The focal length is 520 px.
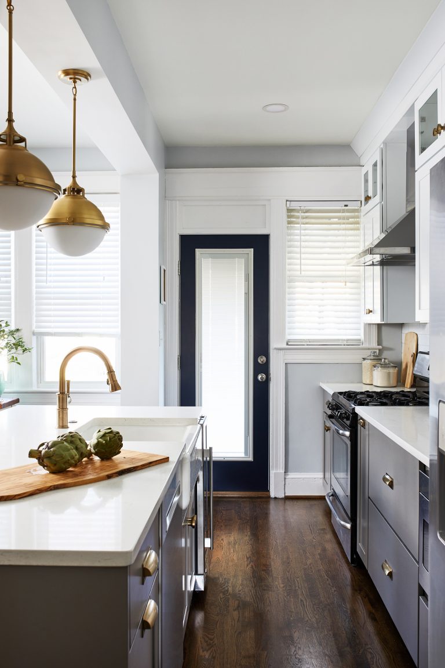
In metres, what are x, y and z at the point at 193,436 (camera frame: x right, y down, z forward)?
(-0.12, 0.41, 2.10)

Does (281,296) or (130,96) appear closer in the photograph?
(130,96)

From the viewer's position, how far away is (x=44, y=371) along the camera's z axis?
4.19 meters

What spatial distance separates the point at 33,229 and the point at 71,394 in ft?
4.44

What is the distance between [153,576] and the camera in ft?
4.36

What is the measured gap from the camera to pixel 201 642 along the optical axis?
2.18m

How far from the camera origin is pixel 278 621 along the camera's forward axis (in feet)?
7.65

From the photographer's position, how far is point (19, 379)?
4.16 meters

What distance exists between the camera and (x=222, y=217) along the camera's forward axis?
4.06 meters

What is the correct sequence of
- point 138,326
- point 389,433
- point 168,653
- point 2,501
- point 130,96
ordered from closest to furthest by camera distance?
1. point 2,501
2. point 168,653
3. point 389,433
4. point 130,96
5. point 138,326

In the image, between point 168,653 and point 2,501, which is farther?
point 168,653

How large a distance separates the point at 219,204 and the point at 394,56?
1.71 m

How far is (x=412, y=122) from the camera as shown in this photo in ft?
9.86

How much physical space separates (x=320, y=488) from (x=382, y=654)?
6.45ft

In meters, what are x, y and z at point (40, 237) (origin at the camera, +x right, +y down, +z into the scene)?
(-1.46, -0.77, 4.14)

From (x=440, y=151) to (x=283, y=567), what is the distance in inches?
88.9

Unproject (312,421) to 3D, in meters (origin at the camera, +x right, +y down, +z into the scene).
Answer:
(0.71, 0.68, 4.07)

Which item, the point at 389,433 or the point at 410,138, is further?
the point at 410,138

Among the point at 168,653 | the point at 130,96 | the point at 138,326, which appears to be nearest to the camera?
the point at 168,653

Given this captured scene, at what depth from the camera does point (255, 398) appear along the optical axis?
161 inches

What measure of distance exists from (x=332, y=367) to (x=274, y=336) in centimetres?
51

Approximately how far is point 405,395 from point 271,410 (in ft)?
3.93

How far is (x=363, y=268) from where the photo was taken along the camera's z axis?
3.92 m
